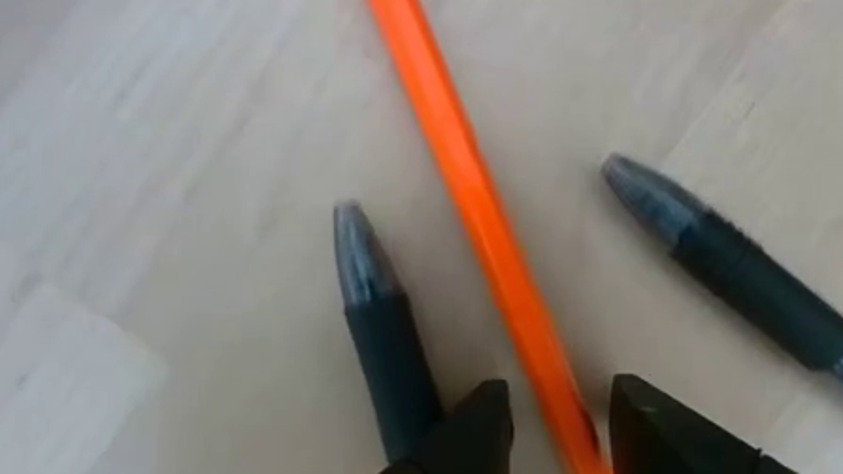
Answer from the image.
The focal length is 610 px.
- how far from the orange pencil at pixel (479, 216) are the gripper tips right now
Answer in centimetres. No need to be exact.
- The orange pencil at pixel (479, 216) is 4 centimetres away.
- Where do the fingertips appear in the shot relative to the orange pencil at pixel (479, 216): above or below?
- In the shot, the fingertips are below the orange pencil at pixel (479, 216).
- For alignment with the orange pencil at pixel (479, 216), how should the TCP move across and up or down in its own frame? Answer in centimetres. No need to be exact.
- To line the gripper up with the orange pencil at pixel (479, 216) in its own frame, it should move 1 centimetre to the left and 3 centimetres up.
